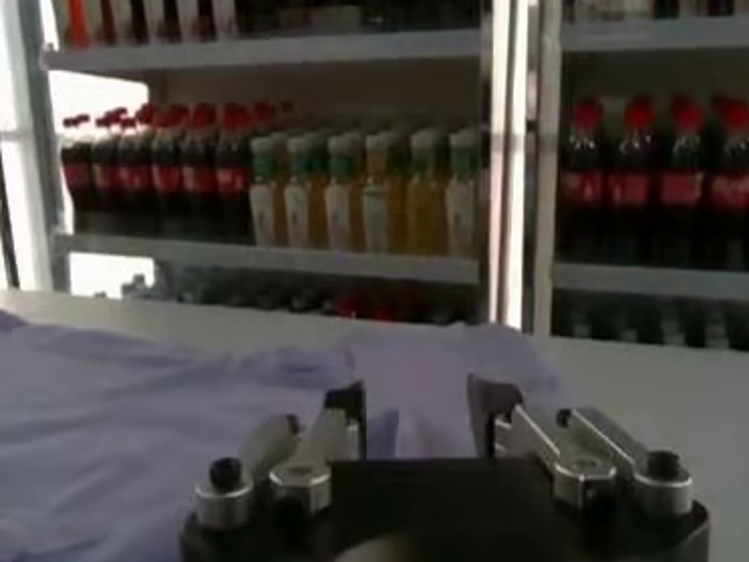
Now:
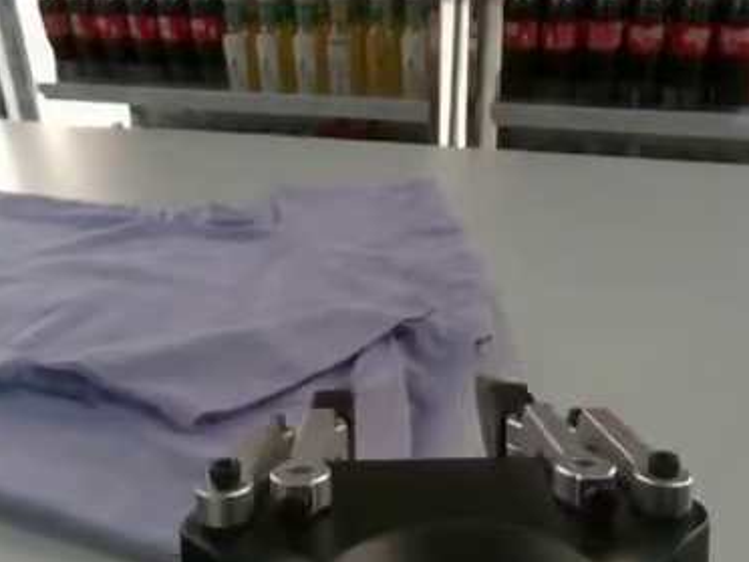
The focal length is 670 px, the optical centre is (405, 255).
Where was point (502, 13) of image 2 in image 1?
[557, 163]
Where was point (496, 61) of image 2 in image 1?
[551, 217]
